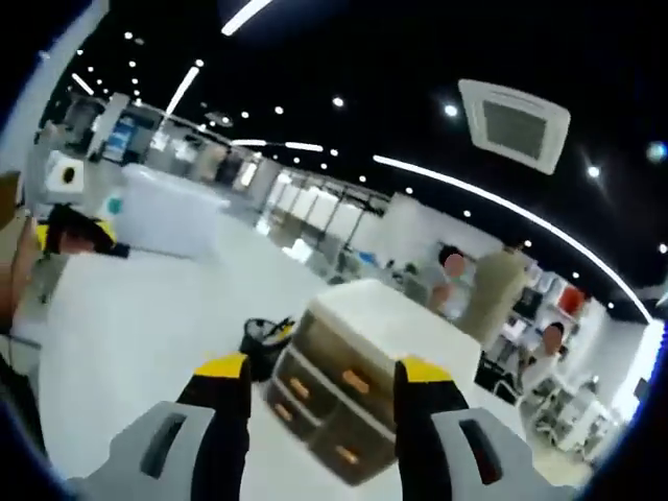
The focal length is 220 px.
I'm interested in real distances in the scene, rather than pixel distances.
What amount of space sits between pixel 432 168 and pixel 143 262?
3870mm

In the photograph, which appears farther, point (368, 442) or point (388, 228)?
point (388, 228)

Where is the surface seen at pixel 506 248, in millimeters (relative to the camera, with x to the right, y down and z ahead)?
(1306, -69, 1235)

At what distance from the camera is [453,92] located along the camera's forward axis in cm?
145.0

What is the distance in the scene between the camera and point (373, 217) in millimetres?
5168

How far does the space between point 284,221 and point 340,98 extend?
3680 mm

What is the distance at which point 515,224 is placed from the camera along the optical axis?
3180mm

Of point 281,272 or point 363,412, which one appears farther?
point 281,272

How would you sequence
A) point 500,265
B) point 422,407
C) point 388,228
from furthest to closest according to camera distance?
point 388,228, point 500,265, point 422,407

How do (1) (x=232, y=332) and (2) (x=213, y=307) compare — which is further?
(2) (x=213, y=307)

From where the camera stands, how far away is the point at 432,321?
29.5cm

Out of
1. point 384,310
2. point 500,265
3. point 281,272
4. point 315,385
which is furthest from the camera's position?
point 500,265

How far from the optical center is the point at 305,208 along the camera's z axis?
18.052ft

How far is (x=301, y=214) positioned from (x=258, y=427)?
5.480 metres

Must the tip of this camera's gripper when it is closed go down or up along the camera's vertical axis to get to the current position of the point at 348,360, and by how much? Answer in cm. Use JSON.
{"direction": "down", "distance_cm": 6.1}

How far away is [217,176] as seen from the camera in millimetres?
5004

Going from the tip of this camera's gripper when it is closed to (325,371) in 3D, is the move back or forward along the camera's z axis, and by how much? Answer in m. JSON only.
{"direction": "forward", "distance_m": 0.121}

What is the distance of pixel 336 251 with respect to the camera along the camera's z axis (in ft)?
8.036

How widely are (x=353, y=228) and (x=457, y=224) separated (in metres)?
2.444

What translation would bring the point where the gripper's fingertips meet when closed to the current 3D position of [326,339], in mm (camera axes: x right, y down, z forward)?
(-14, 42, 126)

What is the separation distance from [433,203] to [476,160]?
2.237 m

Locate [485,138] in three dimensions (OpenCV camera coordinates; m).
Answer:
(1.450, -1.108, 1.428)

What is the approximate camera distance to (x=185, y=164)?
173.87 inches

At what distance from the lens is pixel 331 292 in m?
0.297

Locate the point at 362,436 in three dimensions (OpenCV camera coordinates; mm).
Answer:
(42, 218, 203)

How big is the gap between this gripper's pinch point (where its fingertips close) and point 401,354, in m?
0.117

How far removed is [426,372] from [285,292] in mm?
770
